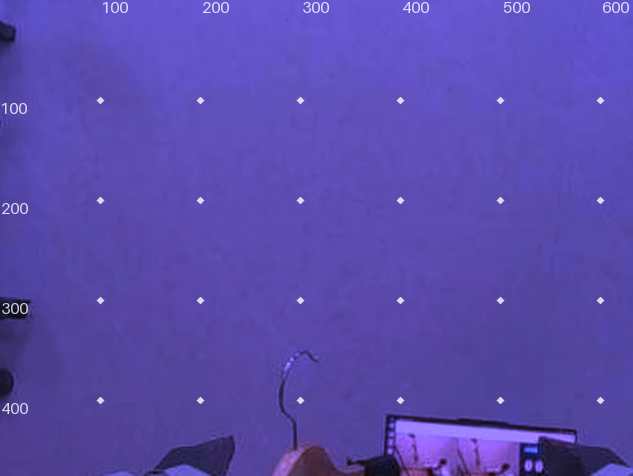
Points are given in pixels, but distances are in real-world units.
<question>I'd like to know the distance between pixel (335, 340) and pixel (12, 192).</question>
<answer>2.4 feet.</answer>
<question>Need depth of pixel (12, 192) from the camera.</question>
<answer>4.5 feet.</answer>
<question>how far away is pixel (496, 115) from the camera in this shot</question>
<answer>4.3 feet.</answer>
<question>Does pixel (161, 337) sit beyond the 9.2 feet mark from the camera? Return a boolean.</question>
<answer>False</answer>
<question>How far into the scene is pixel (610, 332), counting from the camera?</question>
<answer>4.1 feet.</answer>
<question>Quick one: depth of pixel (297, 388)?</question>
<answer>4.3 feet.</answer>
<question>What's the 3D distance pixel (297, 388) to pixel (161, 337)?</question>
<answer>1.0 feet.</answer>
